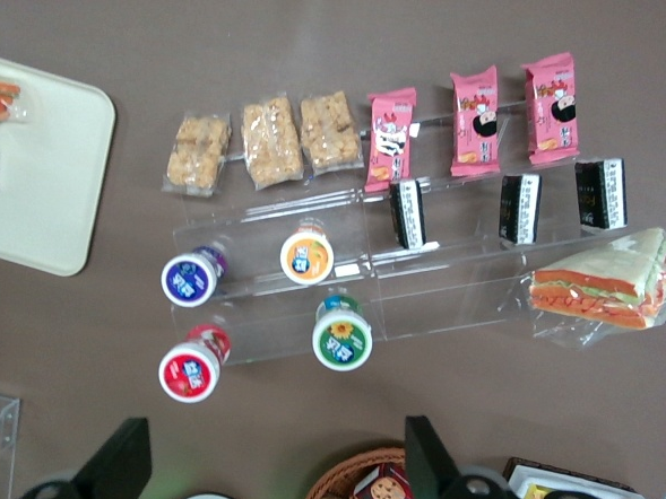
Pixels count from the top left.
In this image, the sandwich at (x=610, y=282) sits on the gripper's right.
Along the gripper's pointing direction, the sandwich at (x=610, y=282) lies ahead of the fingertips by 23.4 centimeters.
